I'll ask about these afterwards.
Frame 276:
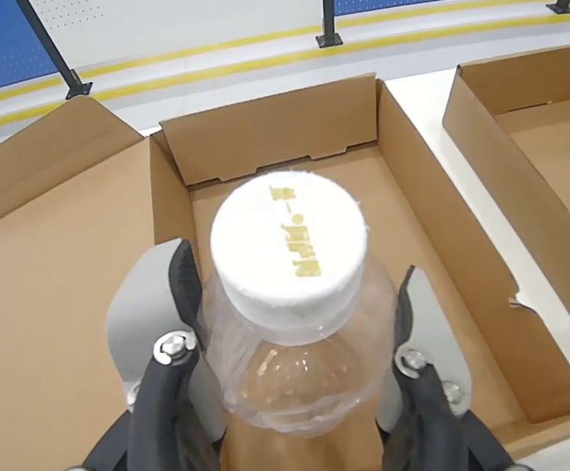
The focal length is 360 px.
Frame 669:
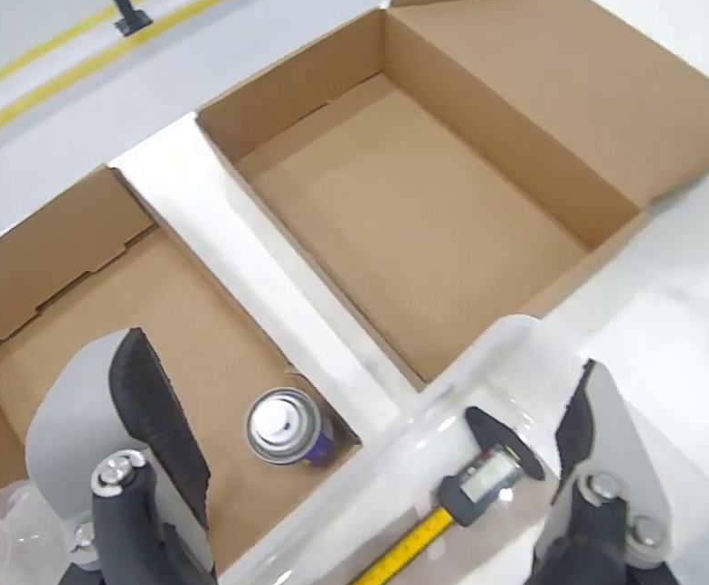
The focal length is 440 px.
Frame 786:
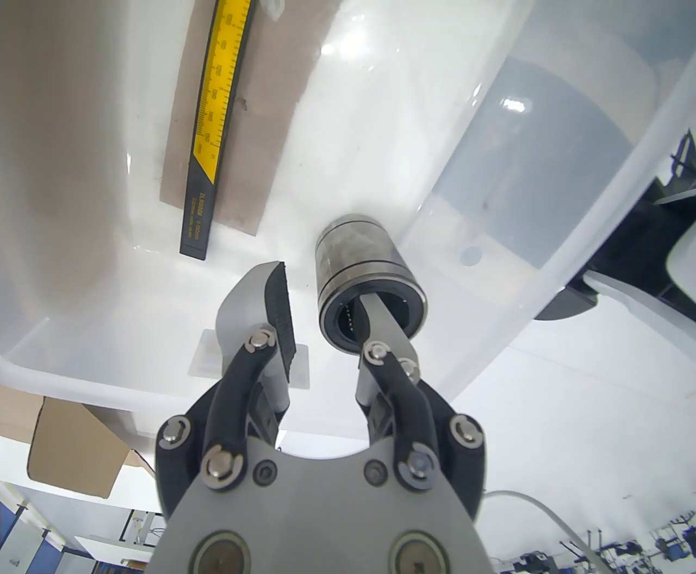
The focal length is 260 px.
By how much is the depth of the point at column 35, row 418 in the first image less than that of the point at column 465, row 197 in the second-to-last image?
20 cm.
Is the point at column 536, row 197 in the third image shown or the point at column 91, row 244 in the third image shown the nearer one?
The point at column 536, row 197 in the third image shown.
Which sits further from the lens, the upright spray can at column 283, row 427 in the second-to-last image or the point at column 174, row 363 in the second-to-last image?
The point at column 174, row 363 in the second-to-last image.
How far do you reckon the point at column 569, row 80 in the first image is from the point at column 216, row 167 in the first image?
39 cm.
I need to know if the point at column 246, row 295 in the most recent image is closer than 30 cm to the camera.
Yes.
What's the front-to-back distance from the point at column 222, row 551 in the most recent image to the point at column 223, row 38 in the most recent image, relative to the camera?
6 cm.
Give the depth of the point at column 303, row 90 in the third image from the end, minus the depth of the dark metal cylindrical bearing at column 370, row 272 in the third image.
22 cm.
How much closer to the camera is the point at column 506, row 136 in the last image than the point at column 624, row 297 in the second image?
24 cm.
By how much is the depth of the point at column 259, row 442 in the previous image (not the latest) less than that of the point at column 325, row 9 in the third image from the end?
183 cm.
